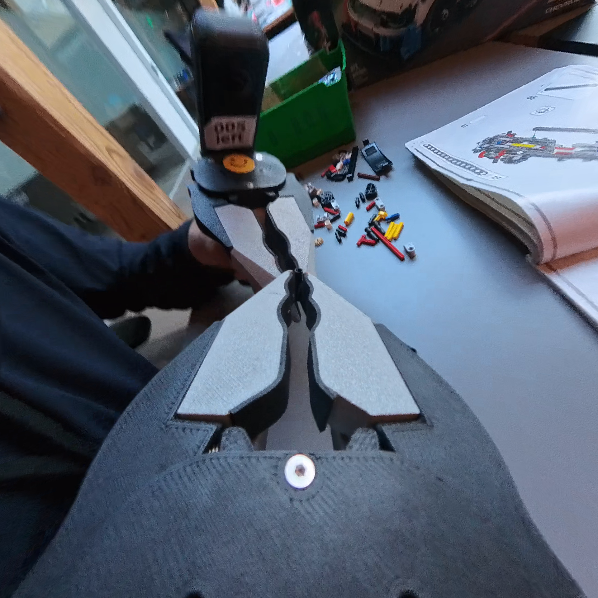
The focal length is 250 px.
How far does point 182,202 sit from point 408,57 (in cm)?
293.3

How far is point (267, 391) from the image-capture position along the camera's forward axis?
6.9 cm

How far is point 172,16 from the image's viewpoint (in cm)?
458.2

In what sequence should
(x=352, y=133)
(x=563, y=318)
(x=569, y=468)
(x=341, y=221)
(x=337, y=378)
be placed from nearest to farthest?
(x=337, y=378)
(x=569, y=468)
(x=563, y=318)
(x=341, y=221)
(x=352, y=133)

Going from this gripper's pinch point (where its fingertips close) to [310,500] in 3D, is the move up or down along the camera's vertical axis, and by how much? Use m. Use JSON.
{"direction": "down", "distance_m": 0.051}

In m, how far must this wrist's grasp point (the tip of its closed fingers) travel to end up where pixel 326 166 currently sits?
0.359

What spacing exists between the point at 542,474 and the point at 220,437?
17.9 cm

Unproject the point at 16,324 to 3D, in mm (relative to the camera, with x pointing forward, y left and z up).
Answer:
(214, 241, -22)

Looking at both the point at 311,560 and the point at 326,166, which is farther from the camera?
the point at 326,166

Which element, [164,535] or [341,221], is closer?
[164,535]

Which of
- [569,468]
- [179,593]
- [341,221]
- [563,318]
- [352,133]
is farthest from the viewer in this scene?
[352,133]

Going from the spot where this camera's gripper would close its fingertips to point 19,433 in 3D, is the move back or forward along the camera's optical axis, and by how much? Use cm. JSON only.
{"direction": "forward", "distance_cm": 3.1}

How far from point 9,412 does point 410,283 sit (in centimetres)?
33.4

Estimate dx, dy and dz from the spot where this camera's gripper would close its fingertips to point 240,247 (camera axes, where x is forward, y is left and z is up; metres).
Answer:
(0.014, 0.039, 0.020)

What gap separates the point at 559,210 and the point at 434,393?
0.200 m

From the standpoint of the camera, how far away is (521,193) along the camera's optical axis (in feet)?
0.630

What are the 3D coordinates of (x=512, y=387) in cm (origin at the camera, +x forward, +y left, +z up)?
(16.1, -13.7, -5.7)

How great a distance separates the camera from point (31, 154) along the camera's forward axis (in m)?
0.714

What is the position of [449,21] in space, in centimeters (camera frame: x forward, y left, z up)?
(43.8, -26.3, 48.4)

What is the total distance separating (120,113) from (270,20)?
228.3cm

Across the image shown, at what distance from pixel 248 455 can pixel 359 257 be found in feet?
0.838

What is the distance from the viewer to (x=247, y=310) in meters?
0.102

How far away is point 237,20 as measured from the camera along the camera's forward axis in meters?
0.142

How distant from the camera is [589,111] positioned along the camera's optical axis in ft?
0.814

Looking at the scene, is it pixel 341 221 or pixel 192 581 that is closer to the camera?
pixel 192 581

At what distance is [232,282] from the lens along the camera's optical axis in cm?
35.2

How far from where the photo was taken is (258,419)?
0.225ft
